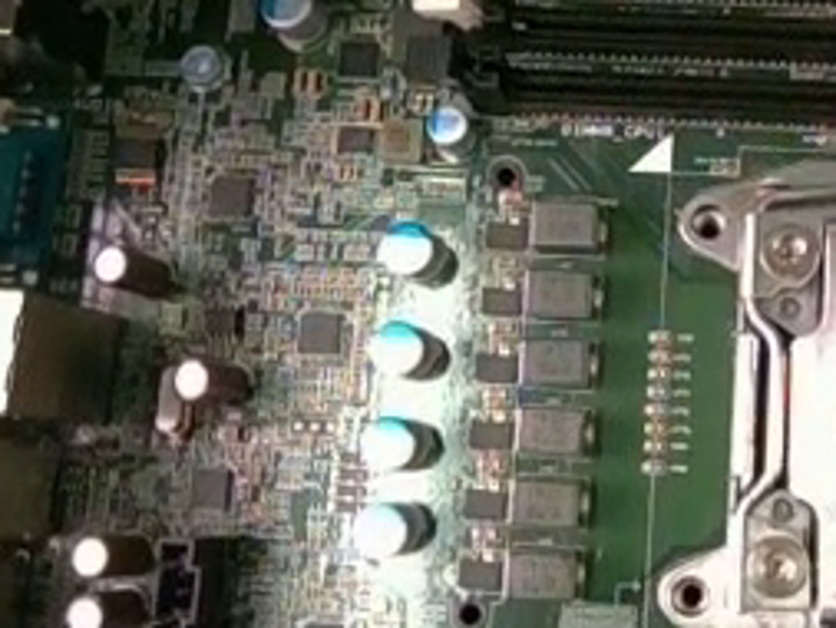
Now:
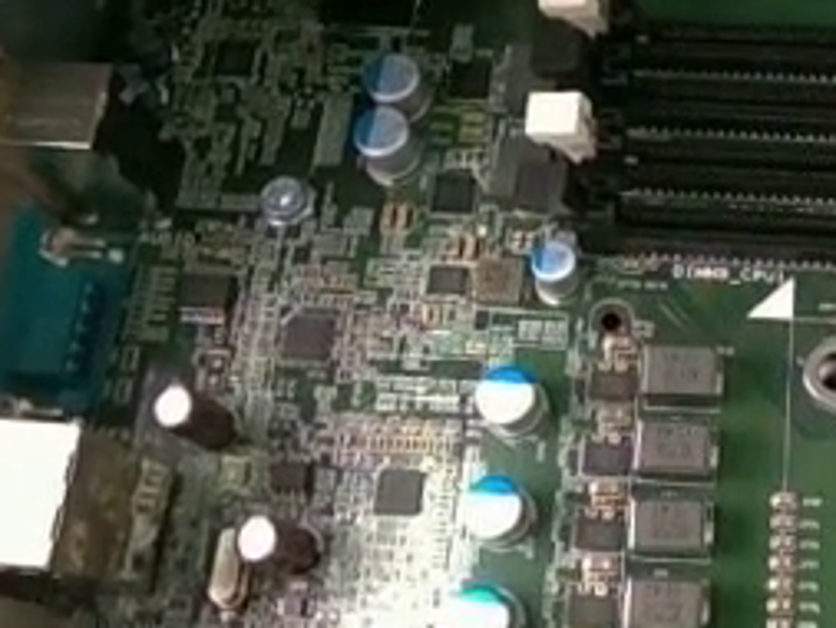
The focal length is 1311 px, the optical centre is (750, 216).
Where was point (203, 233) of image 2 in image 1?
[131, 98]
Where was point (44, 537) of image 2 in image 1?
[0, 388]
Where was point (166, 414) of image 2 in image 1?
[106, 272]
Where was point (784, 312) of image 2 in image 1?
[663, 166]
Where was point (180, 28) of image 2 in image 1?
out of view
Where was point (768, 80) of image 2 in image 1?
out of view
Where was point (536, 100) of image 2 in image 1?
out of view
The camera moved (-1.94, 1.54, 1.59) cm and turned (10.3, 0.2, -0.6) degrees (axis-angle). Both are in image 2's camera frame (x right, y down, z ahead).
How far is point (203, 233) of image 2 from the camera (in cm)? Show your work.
Match in image 1: (131, 98)
Lens distortion: small
Without the rotation = (131, 98) rotated by (-10.3, -0.2, 0.6) degrees = (126, 328)
Shift in y = 328 - 233 = 95 px
Pixels from centre = 328 - 216 = 112 px
Depth = (focal length * move down - pixels from centre * move ahead) / shift = (1311 * 1.54 - 112 * 1.59) / 95 = (2018.94 - 178.08) / 95 = 1840.86 / 95 = 19.4 cm
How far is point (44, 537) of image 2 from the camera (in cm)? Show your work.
Match in image 1: (0, 388)
Lens distortion: too large to triangulate
Estimated depth: about 14.7 cm
